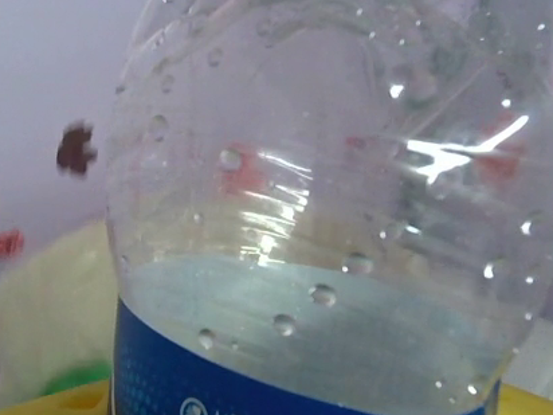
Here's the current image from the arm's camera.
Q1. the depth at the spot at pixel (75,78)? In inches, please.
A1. Depth: 15 inches.

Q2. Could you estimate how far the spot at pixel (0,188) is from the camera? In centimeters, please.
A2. 38 centimeters or so.

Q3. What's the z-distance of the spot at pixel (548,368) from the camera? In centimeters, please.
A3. About 51 centimeters from the camera.

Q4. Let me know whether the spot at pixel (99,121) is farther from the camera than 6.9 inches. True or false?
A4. True

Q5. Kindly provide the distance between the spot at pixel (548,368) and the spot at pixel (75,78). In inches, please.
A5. Looks like 20 inches.

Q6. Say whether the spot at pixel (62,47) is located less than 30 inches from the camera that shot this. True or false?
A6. True

